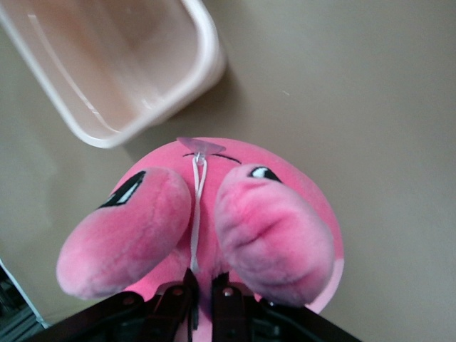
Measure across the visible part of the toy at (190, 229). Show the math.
True size: about 13.5 cm
Edge pixels: (107, 199), (338, 284)
Size in the image = sqrt((338 - 107)^2 + (284 - 199)^2) = 246 px
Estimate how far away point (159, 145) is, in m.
0.505
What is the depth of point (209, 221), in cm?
14.2
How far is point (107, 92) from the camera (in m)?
0.452
